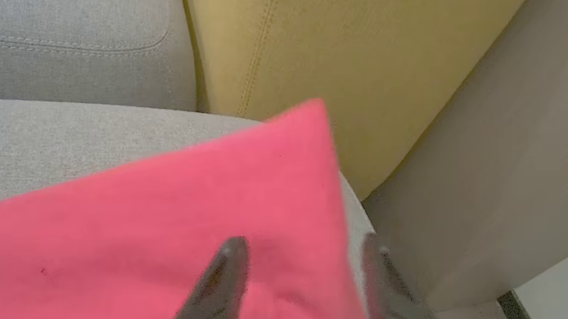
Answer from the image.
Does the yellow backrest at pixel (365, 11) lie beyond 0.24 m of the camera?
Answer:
Yes
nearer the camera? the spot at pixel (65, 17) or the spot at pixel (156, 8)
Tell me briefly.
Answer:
The spot at pixel (65, 17), I think.
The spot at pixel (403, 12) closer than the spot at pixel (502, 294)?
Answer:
Yes
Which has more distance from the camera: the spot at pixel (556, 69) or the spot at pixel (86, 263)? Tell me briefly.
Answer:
I'd go with the spot at pixel (556, 69).
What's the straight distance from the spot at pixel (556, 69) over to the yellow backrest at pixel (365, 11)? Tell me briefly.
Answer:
The distance is about 0.227 m.
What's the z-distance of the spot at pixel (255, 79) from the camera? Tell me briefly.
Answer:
0.451 m from the camera.
